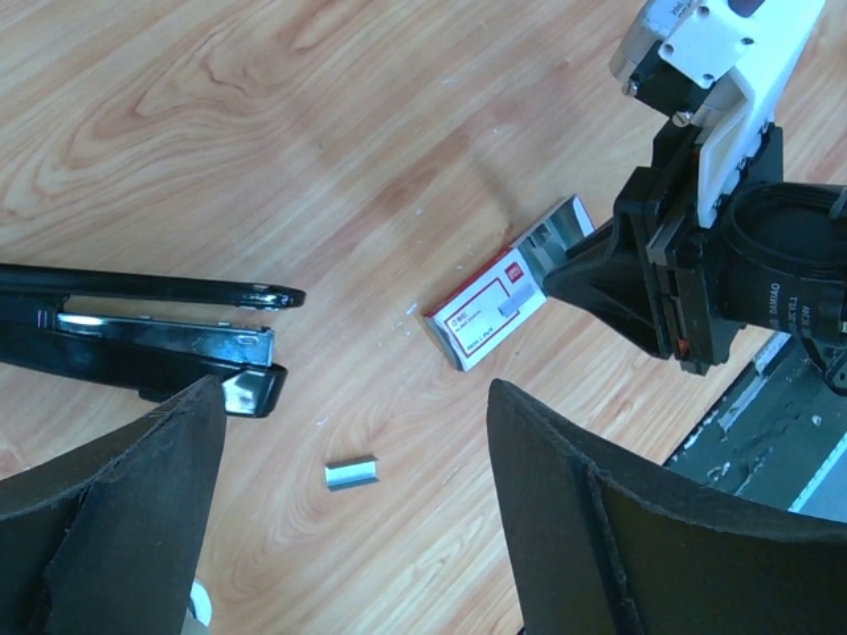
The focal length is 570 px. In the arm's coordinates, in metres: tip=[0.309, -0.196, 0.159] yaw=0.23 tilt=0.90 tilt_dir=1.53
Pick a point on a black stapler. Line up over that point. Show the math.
Black stapler: at (8, 323)
Spot straight below the gripper: (268, 351)
Gap right in the image ≈ -0.107 m
Gap up in the image ≈ 0.014 m
Image right, in the arm's axes = (cos(yaw), sin(yaw)) = (cos(0.23), sin(0.23)) = (0.974, 0.228)
Image up, in the arm's axes = (-sin(yaw), cos(yaw)) = (-0.228, 0.974)
Move = gap right × image right + gap up × image up = -0.107 × (0.974, 0.228) + 0.014 × (-0.228, 0.974) = (-0.107, -0.011) m
New position = tip + move = (0.309, -0.196) + (-0.107, -0.011) = (0.202, -0.207) m
Distance to move = √((-0.107)² + (-0.011)²) = 0.108 m
Lined up before the move (within 0.02 m)? 0.108 ≥ 0.02, so no
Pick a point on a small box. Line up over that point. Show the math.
Small box: at (499, 296)
Spot straight below the gripper: (268, 351)
Gap right in the image ≈ 0.135 m
Gap up in the image ≈ 0.028 m
Image right, in the arm's axes = (cos(yaw), sin(yaw)) = (cos(0.23), sin(0.23)) = (0.974, 0.228)
Image up, in the arm's axes = (-sin(yaw), cos(yaw)) = (-0.228, 0.974)
Move = gap right × image right + gap up × image up = 0.135 × (0.974, 0.228) + 0.028 × (-0.228, 0.974) = (0.125, 0.058) m
New position = tip + move = (0.309, -0.196) + (0.125, 0.058) = (0.434, -0.138) m
Distance to move = √(0.125² + 0.058²) = 0.138 m
Lined up before the move (within 0.02 m)? 0.138 ≥ 0.02, so no
